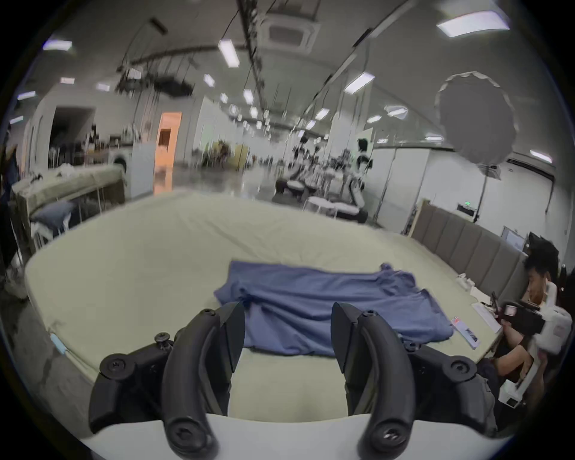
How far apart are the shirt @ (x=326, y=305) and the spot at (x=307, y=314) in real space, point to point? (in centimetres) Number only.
6.0
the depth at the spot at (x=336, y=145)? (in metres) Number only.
5.658
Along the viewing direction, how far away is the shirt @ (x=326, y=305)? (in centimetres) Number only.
34.6
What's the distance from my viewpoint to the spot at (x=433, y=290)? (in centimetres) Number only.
49.7
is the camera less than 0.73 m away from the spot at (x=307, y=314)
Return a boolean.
true
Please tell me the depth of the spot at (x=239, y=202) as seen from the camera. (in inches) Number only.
38.5
